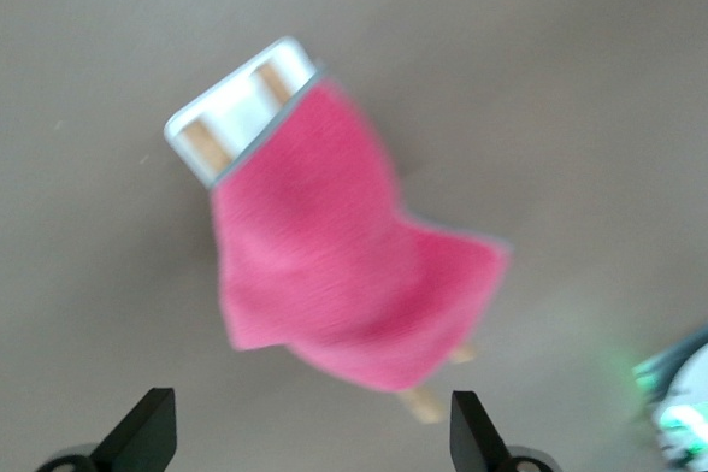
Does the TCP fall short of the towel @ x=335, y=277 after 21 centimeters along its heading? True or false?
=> false
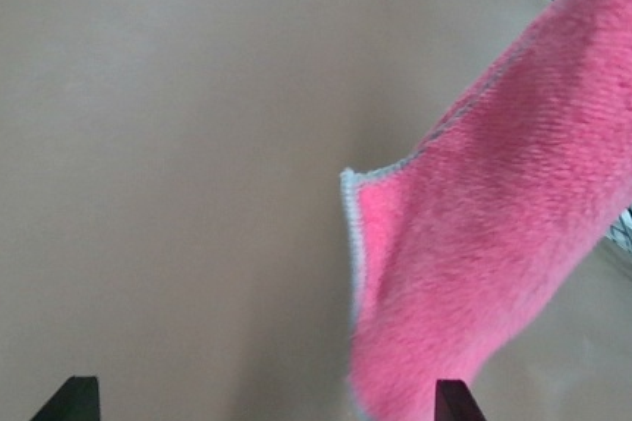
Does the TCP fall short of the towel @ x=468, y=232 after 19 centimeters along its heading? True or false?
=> false
